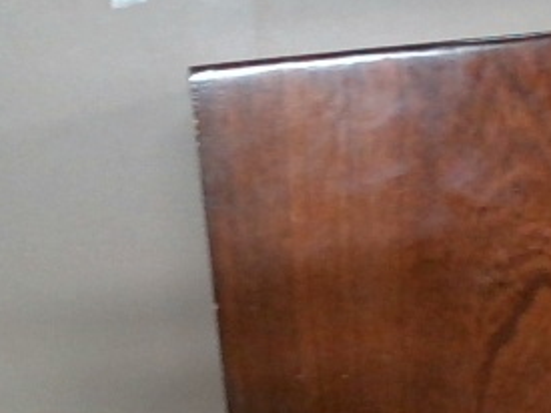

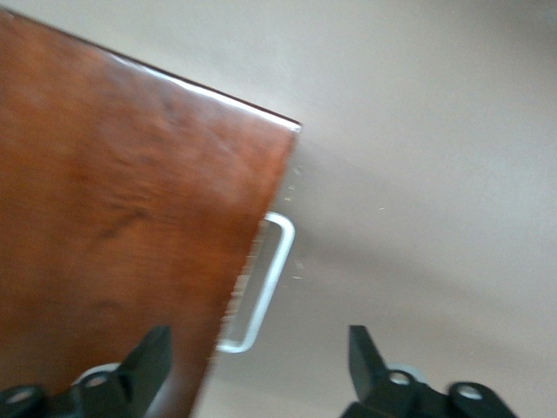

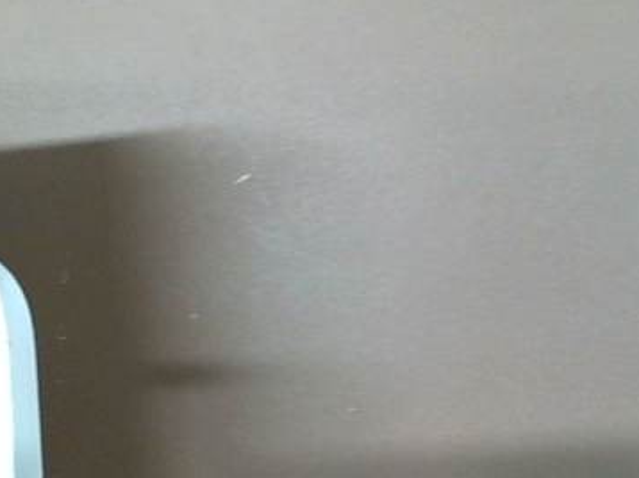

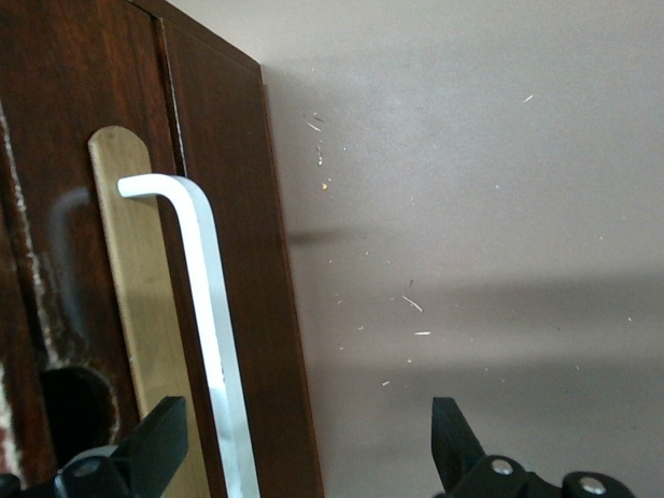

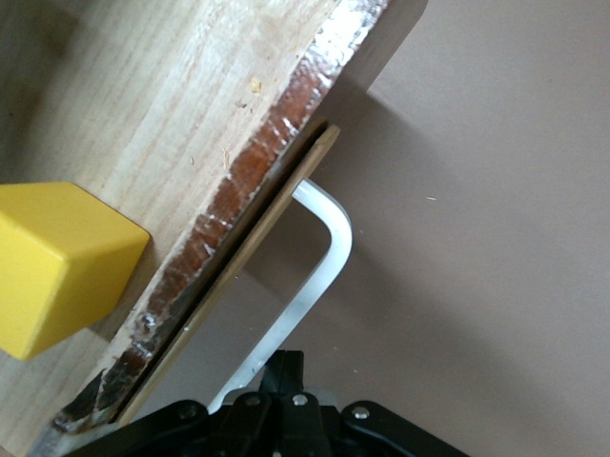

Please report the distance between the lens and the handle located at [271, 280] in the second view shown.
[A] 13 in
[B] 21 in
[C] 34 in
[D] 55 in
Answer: B
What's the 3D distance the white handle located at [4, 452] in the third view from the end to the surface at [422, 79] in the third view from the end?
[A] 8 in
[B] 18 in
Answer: A
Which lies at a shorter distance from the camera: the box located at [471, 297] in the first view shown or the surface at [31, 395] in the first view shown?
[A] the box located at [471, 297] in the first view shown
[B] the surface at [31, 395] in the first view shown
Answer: A
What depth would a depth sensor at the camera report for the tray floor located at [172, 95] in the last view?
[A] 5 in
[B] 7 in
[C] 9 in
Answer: B
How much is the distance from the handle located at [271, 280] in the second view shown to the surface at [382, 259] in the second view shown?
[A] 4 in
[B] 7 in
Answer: B
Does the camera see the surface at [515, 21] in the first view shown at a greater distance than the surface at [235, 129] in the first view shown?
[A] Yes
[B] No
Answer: A
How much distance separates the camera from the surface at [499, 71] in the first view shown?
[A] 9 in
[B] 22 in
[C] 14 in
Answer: C
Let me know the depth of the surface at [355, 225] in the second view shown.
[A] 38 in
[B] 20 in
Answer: B
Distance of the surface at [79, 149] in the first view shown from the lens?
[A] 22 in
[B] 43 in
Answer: A
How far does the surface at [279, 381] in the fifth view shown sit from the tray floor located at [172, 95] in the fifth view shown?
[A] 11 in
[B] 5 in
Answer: B
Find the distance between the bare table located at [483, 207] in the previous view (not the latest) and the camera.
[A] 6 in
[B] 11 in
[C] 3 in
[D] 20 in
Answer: B
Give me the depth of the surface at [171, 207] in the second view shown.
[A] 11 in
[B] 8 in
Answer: A
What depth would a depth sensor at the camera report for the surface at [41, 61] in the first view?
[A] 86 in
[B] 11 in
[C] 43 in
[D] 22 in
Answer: D
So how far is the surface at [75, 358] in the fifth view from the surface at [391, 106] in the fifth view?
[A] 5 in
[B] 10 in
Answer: B
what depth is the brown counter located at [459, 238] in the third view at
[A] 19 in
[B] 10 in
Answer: B
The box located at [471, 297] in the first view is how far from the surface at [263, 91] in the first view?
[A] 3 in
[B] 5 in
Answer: B
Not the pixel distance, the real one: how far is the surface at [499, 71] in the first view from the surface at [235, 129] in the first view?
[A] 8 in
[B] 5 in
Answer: B
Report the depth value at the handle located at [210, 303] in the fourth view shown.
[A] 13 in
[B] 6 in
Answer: B
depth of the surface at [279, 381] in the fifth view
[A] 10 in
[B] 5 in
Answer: B
